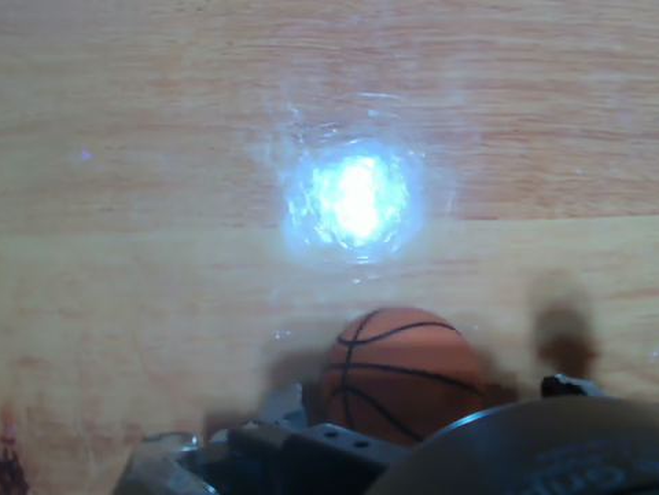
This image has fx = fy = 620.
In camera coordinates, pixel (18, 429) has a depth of 10.5 in.
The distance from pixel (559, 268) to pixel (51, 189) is 8.9 in.
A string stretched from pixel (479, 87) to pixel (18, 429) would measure 9.9 in.
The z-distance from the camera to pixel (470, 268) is 10.7 in.
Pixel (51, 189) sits 10.8 in from the camera.
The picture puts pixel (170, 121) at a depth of 10.9 in.
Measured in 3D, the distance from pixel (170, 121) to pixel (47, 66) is 2.4 in.
